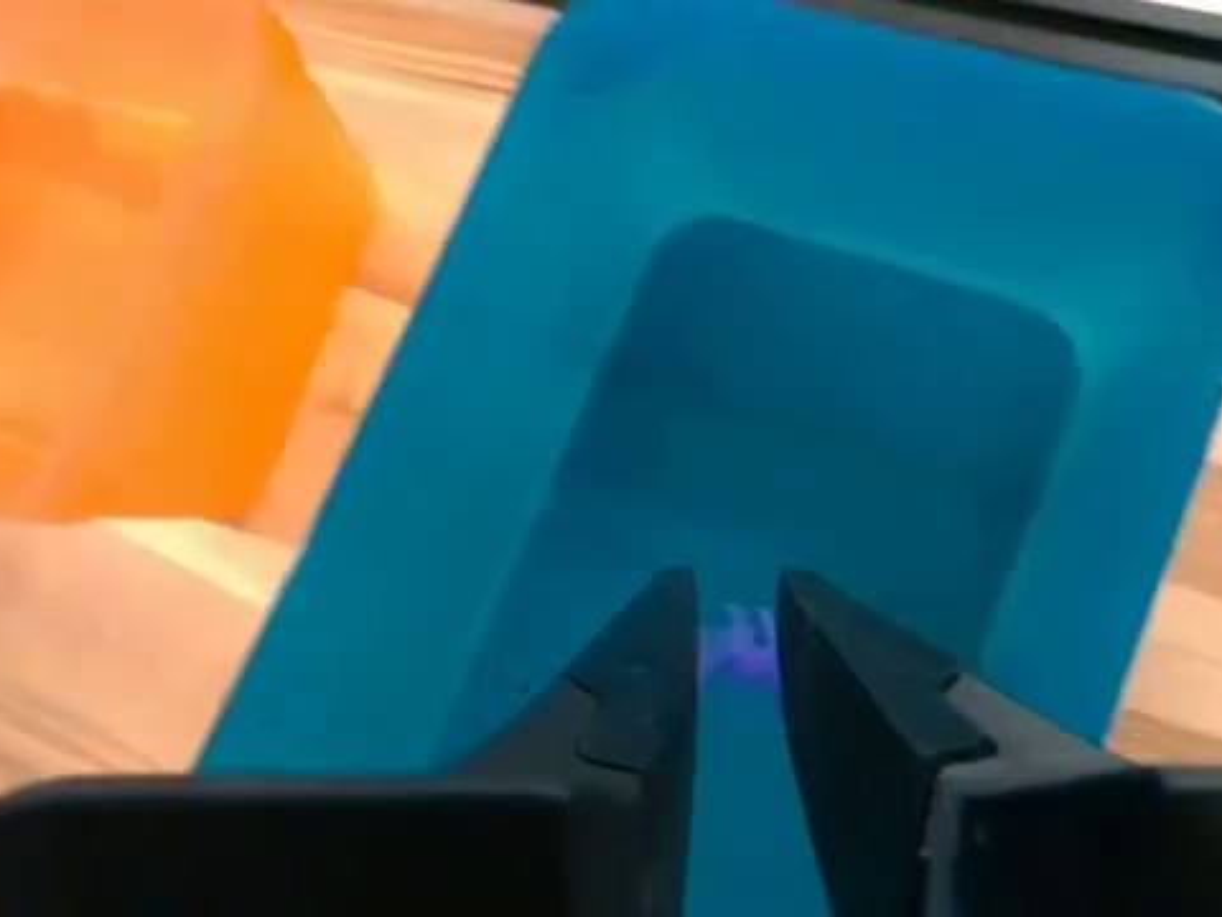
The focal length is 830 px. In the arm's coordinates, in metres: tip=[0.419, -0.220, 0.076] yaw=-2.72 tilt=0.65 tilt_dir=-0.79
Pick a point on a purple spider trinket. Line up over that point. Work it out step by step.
Purple spider trinket: pixel (731, 645)
Where the gripper would land: (809, 625)
Offset right in the picture: about -0.018 m
Offset up in the picture: about -0.005 m
Picture right, in the arm's axes = (cos(yaw), sin(yaw)) = (cos(-2.72), sin(-2.72)) = (-0.912, -0.409)
Picture up, in the arm's axes = (-sin(yaw), cos(yaw)) = (0.409, -0.912)
Move = offset right * picture right + offset up * picture up = -0.018 * (-0.912, -0.409) + (-0.005) * (0.409, -0.912) = (0.014, 0.012) m
Goal = tip + move = (0.419, -0.220) + (0.014, 0.012) = (0.433, -0.208) m
Length of the move = sqrt(0.014^2 + 0.012^2) = 0.018 m
Lined up before the move (within 0.02 m)? 0.018 < 0.02, so yes
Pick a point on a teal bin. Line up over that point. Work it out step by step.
Teal bin: pixel (859, 383)
Where the gripper would land: (809, 625)
Offset right in the picture: about 0.014 m
Offset up in the picture: about 0.055 m
Picture right, in the arm's axes = (cos(yaw), sin(yaw)) = (cos(-2.72), sin(-2.72)) = (-0.912, -0.409)
Picture up, in the arm's axes = (-sin(yaw), cos(yaw)) = (0.409, -0.912)
Move = offset right * picture right + offset up * picture up = 0.014 * (-0.912, -0.409) + 0.055 * (0.409, -0.912) = (0.010, -0.056) m
Goal = tip + move = (0.419, -0.220) + (0.010, -0.056) = (0.429, -0.276) m
Length of the move = sqrt(0.010^2 + (-0.056)^2) = 0.057 m
Lined up before the move (within 0.02 m)? 0.057 >= 0.02, so no
